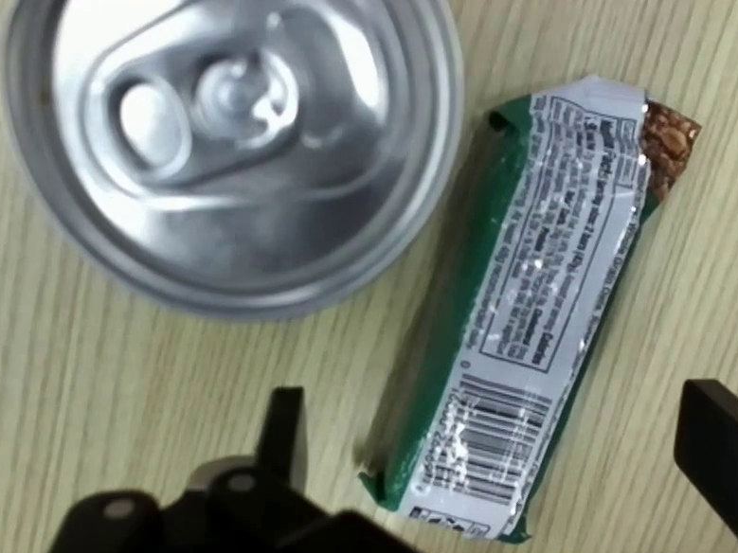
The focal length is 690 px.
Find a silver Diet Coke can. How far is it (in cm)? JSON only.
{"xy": [243, 228], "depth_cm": 8.6}
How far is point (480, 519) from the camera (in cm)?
18.6
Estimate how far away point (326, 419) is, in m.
0.201
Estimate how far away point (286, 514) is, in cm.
10.3
